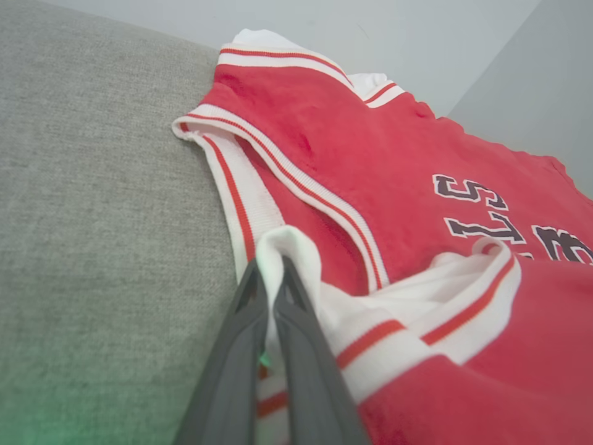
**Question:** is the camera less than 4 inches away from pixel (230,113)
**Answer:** No.

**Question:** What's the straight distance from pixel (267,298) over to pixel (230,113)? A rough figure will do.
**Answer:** 4 inches.

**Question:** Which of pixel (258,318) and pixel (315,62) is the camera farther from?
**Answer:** Pixel (315,62).

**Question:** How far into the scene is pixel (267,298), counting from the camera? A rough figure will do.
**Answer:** 3 inches.

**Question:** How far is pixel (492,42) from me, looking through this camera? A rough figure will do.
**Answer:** 20 inches.

